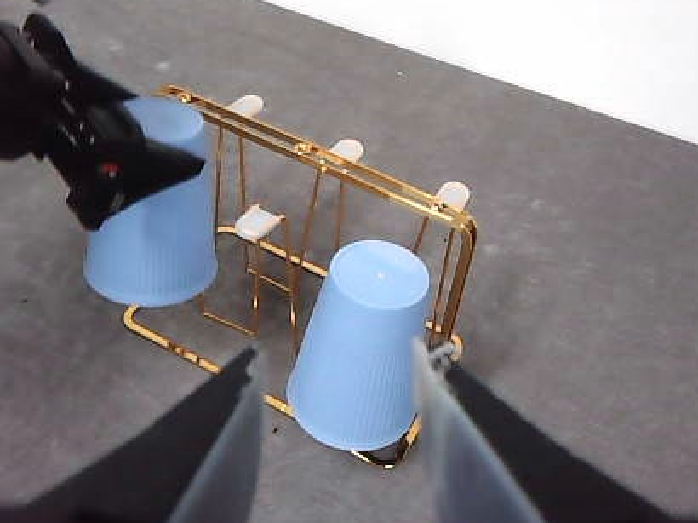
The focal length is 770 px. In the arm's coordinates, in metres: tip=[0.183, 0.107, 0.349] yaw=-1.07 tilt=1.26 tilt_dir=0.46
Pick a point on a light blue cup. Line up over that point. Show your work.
Light blue cup: pixel (349, 385)
Spot straight below the gripper: below the picture
Gap right in the picture: about 0.030 m
Gap up in the picture: about 0.186 m
Picture right, in the arm's axes = (cos(yaw), sin(yaw)) = (cos(-1.07), sin(-1.07)) = (0.480, -0.877)
Picture up, in the arm's axes = (-sin(yaw), cos(yaw)) = (0.877, 0.480)
Move = gap right * picture right + gap up * picture up = 0.030 * (0.480, -0.877) + 0.186 * (0.877, 0.480) = (0.178, 0.063) m
New position = tip + move = (0.183, 0.107) + (0.178, 0.063) = (0.361, 0.170) m
Distance to move = sqrt(0.178^2 + 0.063^2) = 0.189 m
Already lined up (within 0.02 m)? 0.189 >= 0.02, so no
